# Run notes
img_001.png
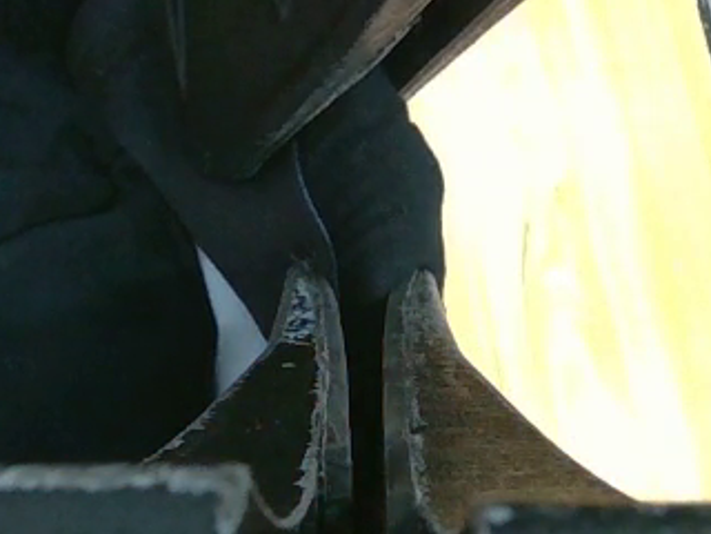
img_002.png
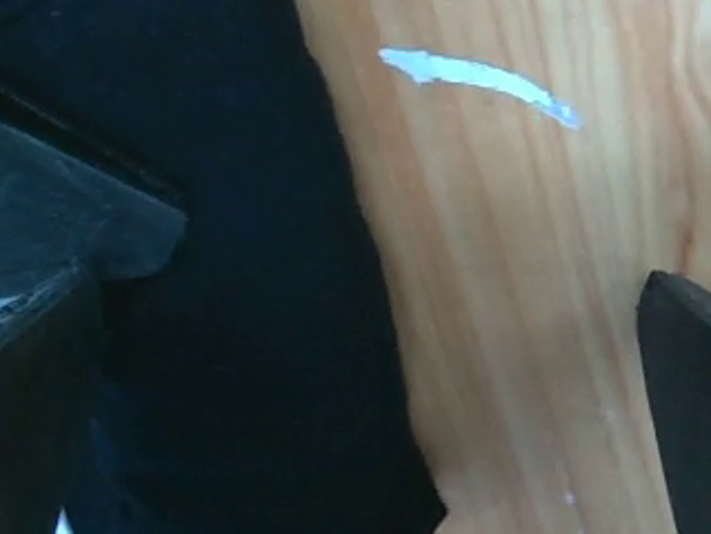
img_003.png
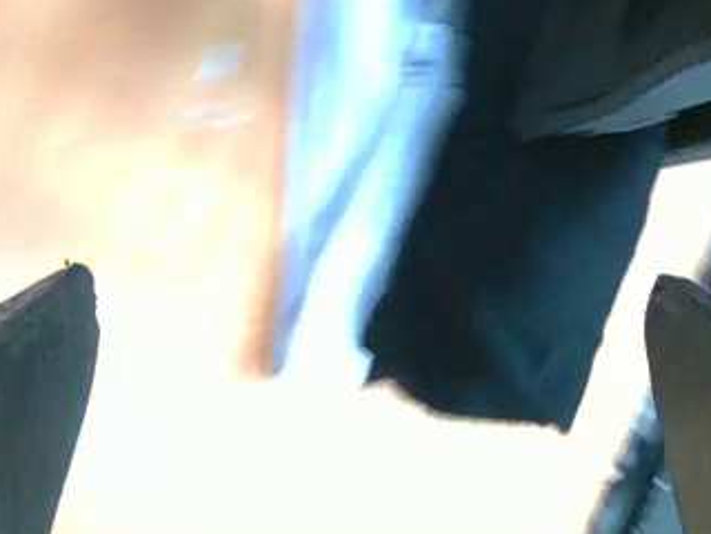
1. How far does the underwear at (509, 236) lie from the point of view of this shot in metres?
About 0.203 meters
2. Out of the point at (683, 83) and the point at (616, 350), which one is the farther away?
The point at (616, 350)
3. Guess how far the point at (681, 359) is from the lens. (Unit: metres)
About 0.133 meters
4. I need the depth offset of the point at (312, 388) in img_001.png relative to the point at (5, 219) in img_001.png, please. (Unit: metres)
About -0.042 meters
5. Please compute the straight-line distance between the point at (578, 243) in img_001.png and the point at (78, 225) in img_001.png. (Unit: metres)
About 0.123 meters
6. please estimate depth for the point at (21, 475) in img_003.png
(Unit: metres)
About 0.121 meters
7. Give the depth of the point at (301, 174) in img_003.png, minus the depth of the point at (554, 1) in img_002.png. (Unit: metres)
0.076 meters
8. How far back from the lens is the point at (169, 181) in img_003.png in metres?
About 0.201 meters
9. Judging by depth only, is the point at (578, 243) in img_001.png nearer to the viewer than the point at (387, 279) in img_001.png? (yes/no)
No
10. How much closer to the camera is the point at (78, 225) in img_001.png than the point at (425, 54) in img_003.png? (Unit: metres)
0.077 meters
